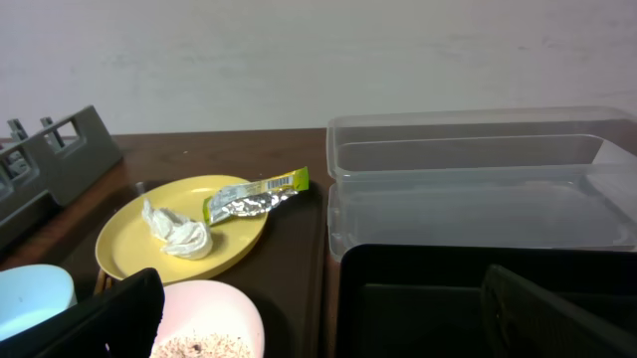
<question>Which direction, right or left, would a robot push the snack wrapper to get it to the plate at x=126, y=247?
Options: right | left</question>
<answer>left</answer>
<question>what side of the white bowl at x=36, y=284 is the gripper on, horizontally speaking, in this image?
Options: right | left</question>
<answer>right</answer>
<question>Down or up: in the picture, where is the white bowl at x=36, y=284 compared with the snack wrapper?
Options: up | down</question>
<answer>down</answer>
